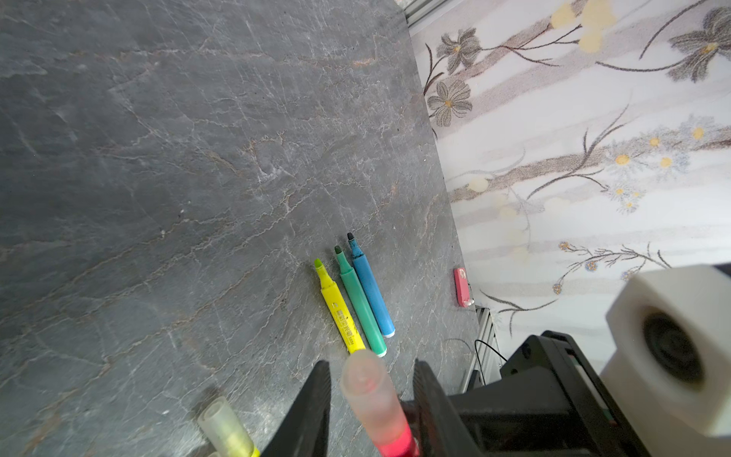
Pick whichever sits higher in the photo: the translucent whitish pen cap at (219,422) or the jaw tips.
the jaw tips
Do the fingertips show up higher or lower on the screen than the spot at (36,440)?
higher
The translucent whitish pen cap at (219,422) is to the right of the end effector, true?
no
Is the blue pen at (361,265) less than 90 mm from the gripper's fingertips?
no
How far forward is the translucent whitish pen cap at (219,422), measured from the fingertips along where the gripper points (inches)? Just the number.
0.8
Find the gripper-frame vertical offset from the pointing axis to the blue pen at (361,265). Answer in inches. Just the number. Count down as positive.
2.6
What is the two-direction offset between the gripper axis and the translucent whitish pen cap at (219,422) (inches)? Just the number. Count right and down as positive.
-3.4, 2.7
